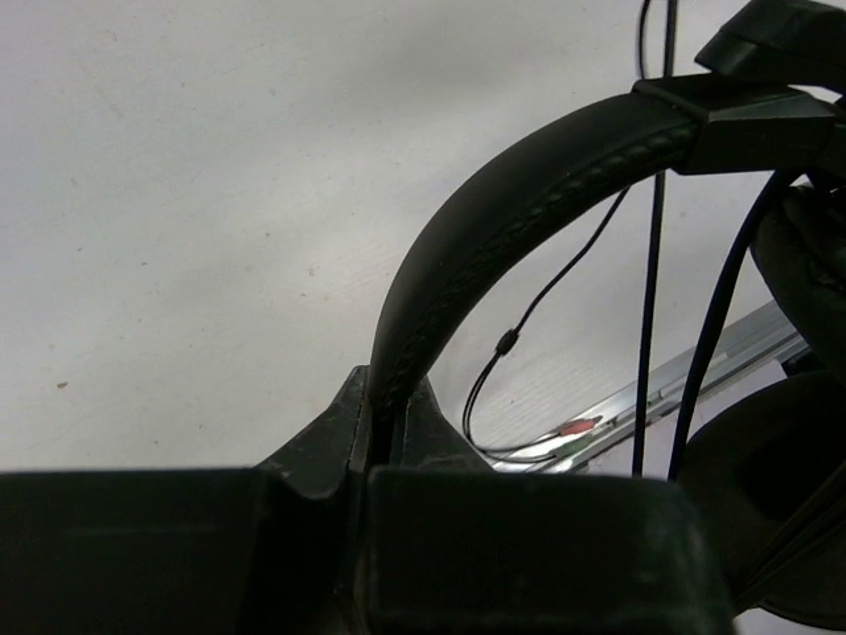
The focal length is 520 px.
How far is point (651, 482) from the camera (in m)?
0.034
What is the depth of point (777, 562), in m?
0.141
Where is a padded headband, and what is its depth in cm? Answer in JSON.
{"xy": [621, 139], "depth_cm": 8.9}
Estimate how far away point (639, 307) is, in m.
0.448
